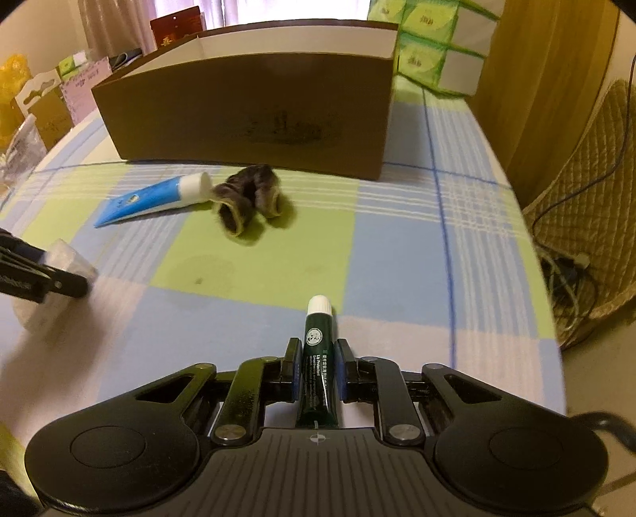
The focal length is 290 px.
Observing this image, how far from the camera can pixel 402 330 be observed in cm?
18.1

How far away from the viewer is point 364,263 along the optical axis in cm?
21.2

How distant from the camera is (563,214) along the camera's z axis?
0.560 meters

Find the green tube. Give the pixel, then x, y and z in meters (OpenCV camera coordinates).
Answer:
[318, 358], at (0.000, 0.037, 0.131)

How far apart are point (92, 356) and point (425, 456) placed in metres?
0.228

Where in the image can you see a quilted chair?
(596, 191)

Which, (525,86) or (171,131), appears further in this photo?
(525,86)

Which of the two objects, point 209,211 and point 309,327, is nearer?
point 309,327

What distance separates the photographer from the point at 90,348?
17.4 centimetres

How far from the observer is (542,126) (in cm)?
54.9

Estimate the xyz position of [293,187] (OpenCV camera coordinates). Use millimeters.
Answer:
(-21, -80, 264)

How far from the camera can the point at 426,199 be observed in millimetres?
250

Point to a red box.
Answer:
[174,24]

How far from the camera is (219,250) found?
0.224 metres

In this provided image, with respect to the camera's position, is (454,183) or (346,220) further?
(454,183)

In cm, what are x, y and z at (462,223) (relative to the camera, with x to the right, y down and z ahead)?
(12.5, -4.5, 23.4)

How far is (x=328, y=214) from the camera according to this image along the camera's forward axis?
0.794 ft

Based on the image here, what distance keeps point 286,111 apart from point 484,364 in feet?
0.802

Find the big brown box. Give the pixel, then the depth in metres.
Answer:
(254, 107), 0.225 metres

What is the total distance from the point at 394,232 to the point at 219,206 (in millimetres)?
137

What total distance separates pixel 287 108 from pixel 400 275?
0.538ft
